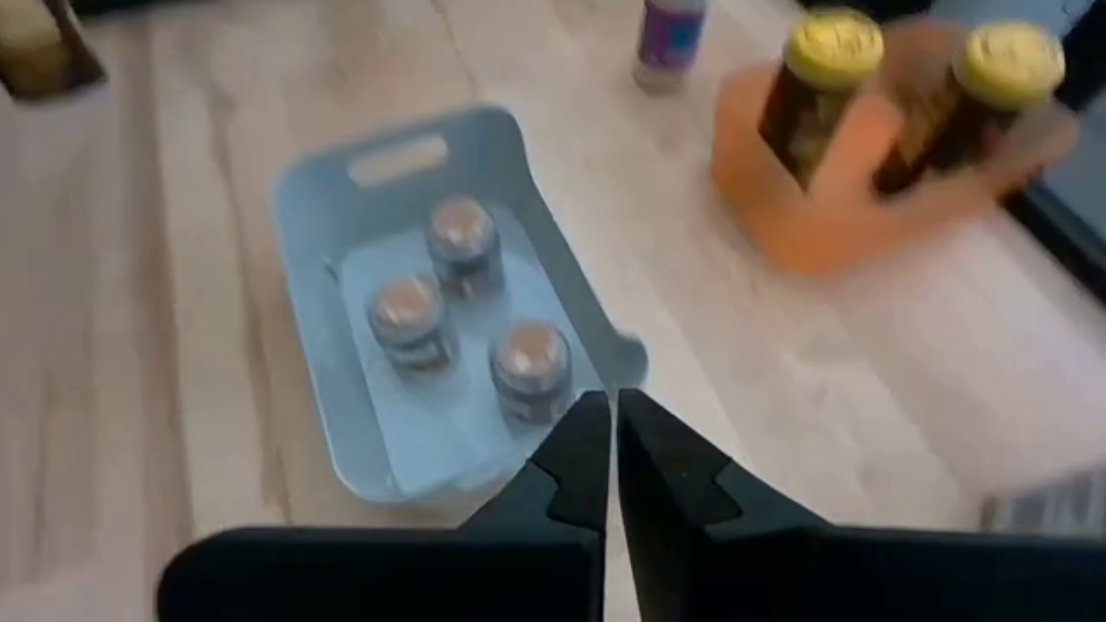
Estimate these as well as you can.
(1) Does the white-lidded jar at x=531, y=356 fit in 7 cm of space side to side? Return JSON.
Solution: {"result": true}
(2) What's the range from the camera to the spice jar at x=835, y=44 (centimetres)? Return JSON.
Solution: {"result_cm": 29.5}
